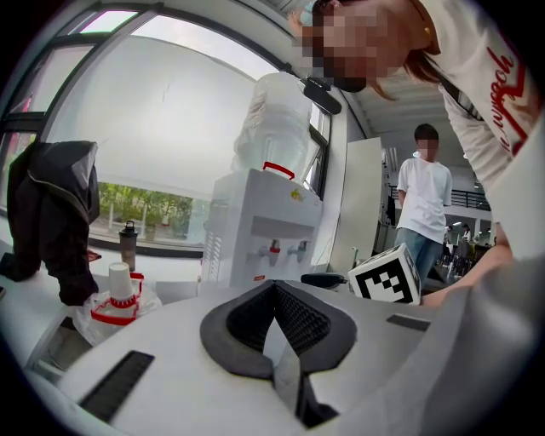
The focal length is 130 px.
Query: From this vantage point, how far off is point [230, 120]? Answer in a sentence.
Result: Seen from the camera, point [230, 120] lies at a depth of 84.5 cm.
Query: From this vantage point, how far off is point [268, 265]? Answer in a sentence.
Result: Seen from the camera, point [268, 265] lies at a depth of 33.4 cm.
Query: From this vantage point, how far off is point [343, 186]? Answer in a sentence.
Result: Seen from the camera, point [343, 186] lies at a depth of 132.9 cm.
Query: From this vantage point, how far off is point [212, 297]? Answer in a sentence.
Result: Seen from the camera, point [212, 297] lies at a depth of 6.9 cm.
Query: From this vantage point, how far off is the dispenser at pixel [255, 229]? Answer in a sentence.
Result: Seen from the camera, the dispenser at pixel [255, 229] lies at a depth of 26.8 cm.
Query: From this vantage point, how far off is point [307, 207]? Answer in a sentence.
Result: Seen from the camera, point [307, 207] lies at a depth of 36.5 cm.
